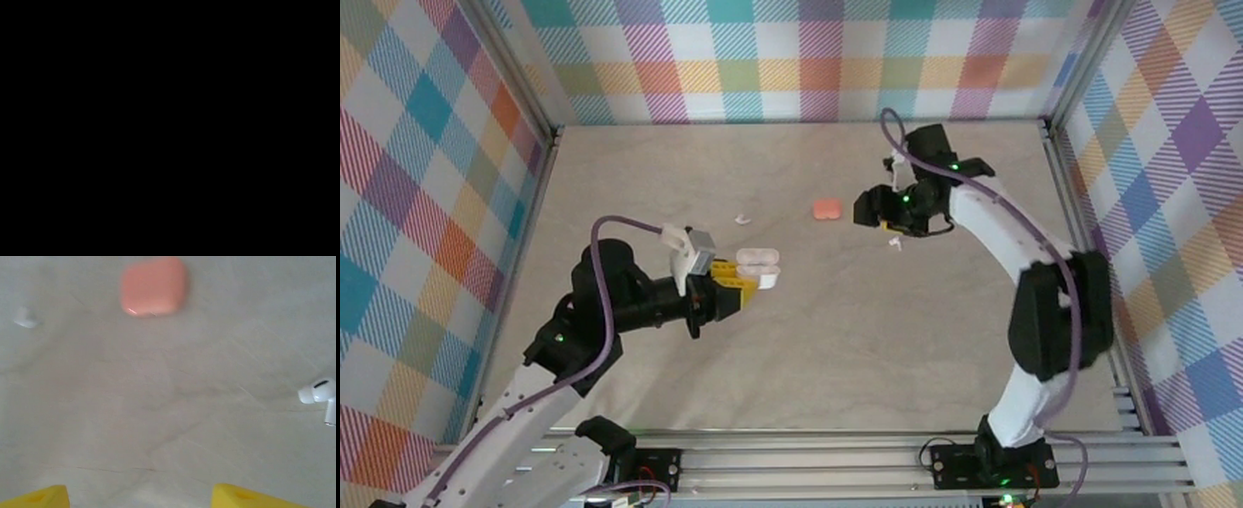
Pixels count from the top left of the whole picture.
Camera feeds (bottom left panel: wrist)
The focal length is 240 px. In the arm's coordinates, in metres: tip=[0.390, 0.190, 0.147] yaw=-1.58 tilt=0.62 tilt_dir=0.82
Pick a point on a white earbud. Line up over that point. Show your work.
White earbud: pixel (319, 394)
Where the gripper would land: (211, 437)
Offset right in the image ~ 0.074 m
Offset up in the image ~ 0.038 m
Image right, in the arm's axes = (cos(yaw), sin(yaw)) = (cos(-1.58), sin(-1.58)) = (-0.009, -1.000)
Image up, in the arm's axes = (-sin(yaw), cos(yaw)) = (1.000, -0.009)
Move = offset right * image right + offset up * image up = 0.074 * (-0.009, -1.000) + 0.038 * (1.000, -0.009) = (0.037, -0.074) m
Target = tip + move = (0.390, 0.190) + (0.037, -0.074) = (0.427, 0.116) m
Distance to move = sqrt(0.037**2 + (-0.074)**2) = 0.083 m
Lined up before moving (within 0.02 m)? 0.083 >= 0.02, so no
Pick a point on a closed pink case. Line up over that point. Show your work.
Closed pink case: pixel (154, 286)
Where the gripper would land: (211, 437)
Offset right in the image ~ -0.042 m
Offset up in the image ~ 0.130 m
Image right, in the arm's axes = (cos(yaw), sin(yaw)) = (cos(-1.58), sin(-1.58)) = (-0.009, -1.000)
Image up, in the arm's axes = (-sin(yaw), cos(yaw)) = (1.000, -0.009)
Move = offset right * image right + offset up * image up = -0.042 * (-0.009, -1.000) + 0.130 * (1.000, -0.009) = (0.130, 0.041) m
Target = tip + move = (0.390, 0.190) + (0.130, 0.041) = (0.520, 0.231) m
Distance to move = sqrt(0.130**2 + 0.041**2) = 0.136 m
Lined up before moving (within 0.02 m)? 0.136 >= 0.02, so no
